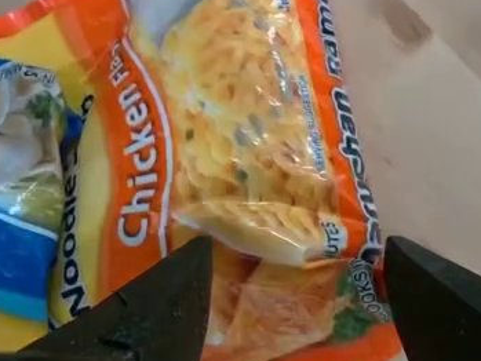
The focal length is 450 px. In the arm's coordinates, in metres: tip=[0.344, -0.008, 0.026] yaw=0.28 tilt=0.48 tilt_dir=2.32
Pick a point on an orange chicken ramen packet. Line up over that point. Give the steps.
Orange chicken ramen packet: at (240, 175)
Where the gripper would land: (311, 264)
Gap right in the picture ≈ -0.016 m
Gap up in the picture ≈ 0.021 m
Picture right, in the arm's axes = (cos(yaw), sin(yaw)) = (cos(0.28), sin(0.28)) = (0.961, 0.276)
Picture up, in the arm's axes = (-sin(yaw), cos(yaw)) = (-0.276, 0.961)
Move = gap right · picture right + gap up · picture up = -0.016 · (0.961, 0.276) + 0.021 · (-0.276, 0.961) = (-0.021, 0.016) m
New position = tip + move = (0.344, -0.008) + (-0.021, 0.016) = (0.323, 0.008) m
Length of the move = √((-0.021)² + 0.016²) = 0.026 m
Lined up already (within 0.02 m)? 0.026 ≥ 0.02, so no
